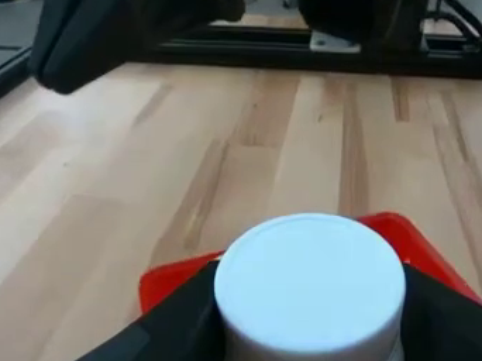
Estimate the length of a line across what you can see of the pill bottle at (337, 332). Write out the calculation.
Real size ≈ 3.0 cm
Opposite edges: (225, 335), (399, 331)
Apparent size = √((399 − 225)² + (335 − 331)²) = 174 px
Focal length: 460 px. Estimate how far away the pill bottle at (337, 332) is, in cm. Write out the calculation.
Depth = focal length × real size / apparent size = 460 × 3.0 / 174 = 7.9 cm
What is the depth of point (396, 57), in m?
0.445
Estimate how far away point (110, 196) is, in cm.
30.2
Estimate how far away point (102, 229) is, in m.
0.278
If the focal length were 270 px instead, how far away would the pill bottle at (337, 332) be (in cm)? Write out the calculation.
Depth = focal length × real size / apparent size = 270 × 3.0 / 174 = 4.7 cm
